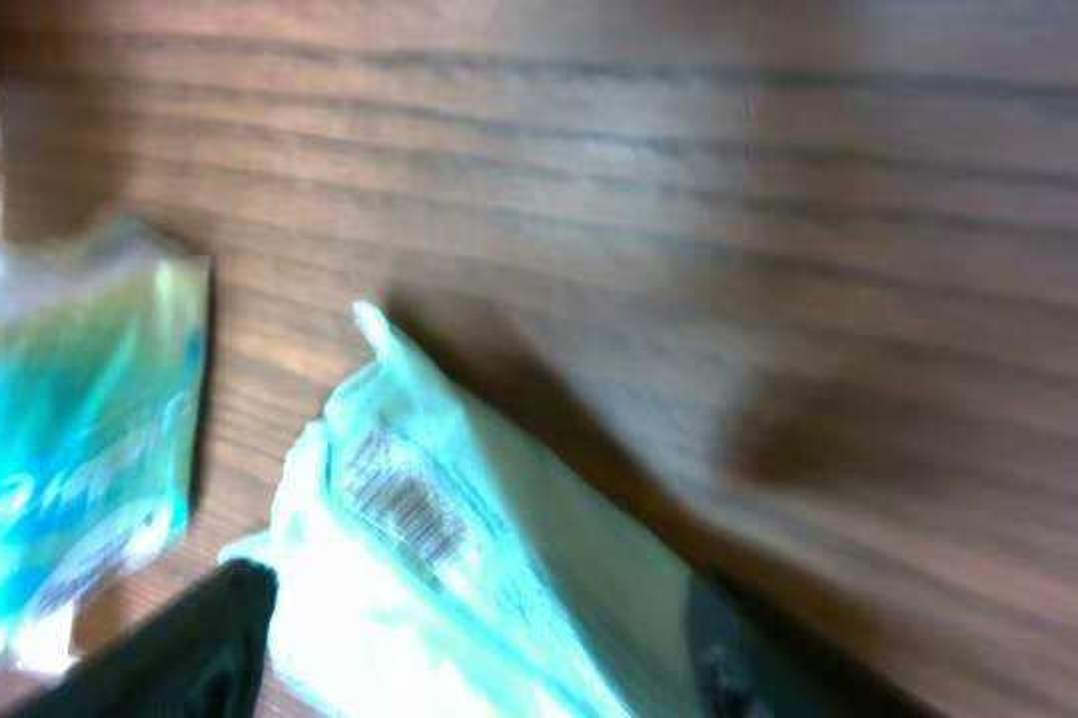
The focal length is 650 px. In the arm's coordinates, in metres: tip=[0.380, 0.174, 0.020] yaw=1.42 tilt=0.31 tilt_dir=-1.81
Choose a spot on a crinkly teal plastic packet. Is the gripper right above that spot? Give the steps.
Crinkly teal plastic packet: pixel (22, 415)
Going straight down, the gripper lands at: (487, 578)
Offset right in the picture ≈ -0.070 m
Offset up in the picture ≈ 0.023 m
Picture right, in the arm's axes = (cos(yaw), sin(yaw)) = (cos(1.42), sin(1.42)) = (0.150, 0.989)
Picture up, in the arm's axes = (-sin(yaw), cos(yaw)) = (-0.989, 0.150)
Move = offset right × picture right + offset up × picture up = -0.070 × (0.150, 0.989) + 0.023 × (-0.989, 0.150) = (-0.033, -0.066) m
New position = tip + move = (0.380, 0.174) + (-0.033, -0.066) = (0.347, 0.108) m
Distance to move = √((-0.033)² + (-0.066)²) = 0.074 m
Lined up (within 0.02 m)? 0.074 ≥ 0.02, so no
